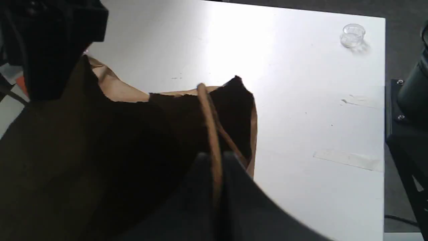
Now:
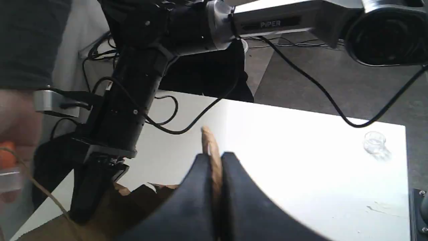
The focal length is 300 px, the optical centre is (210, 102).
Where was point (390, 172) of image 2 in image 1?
[367, 66]
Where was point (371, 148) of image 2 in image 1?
[348, 42]
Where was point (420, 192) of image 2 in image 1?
[398, 81]
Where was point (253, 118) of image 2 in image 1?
[223, 18]
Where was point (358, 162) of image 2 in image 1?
[334, 57]
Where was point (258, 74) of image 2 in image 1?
out of view
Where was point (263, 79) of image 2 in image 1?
out of view
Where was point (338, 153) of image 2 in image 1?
[313, 49]
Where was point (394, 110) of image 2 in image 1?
hidden
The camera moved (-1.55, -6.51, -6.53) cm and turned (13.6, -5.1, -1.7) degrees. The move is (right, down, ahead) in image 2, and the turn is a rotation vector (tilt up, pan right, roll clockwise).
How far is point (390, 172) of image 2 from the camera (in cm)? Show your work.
Match in image 1: (367, 66)
Lens distortion: small
Without the rotation = (367, 66) rotated by (-13.6, 5.1, 1.7) degrees = (403, 143)
Parallax in y = 143 − 172 = -29 px
Pixels from centre = 143 − 102 = 41 px
Depth = (focal length × move down − pixels from centre × move ahead) / parallax = (300 × (-6.51) − 41 × (-6.53)) / (-29) = (-1953 − (-267.73)) / (-29) = -1685.27 / (-29) = 58.1 cm
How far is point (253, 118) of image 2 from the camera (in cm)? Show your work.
Match in image 1: (223, 18)
Lens distortion: small
Without the rotation = (223, 18) rotated by (-13.6, 5.1, 1.7) degrees = (250, 92)
Parallax in y = 92 − 118 = -26 px
Pixels from centre = 92 − 102 = -10 px
Depth = (focal length × move down − pixels from centre × move ahead) / parallax = (300 × (-6.51) − (-10) × (-6.53)) / (-26) = (-1953 − 65.3) / (-26) = -2018.3 / (-26) = 77.6 cm
